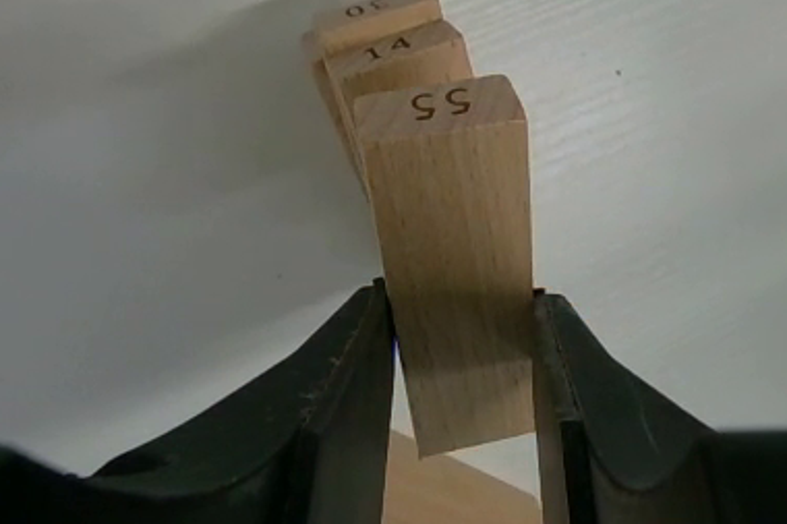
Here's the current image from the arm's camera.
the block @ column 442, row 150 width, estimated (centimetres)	2.4
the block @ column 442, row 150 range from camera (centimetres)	12.0
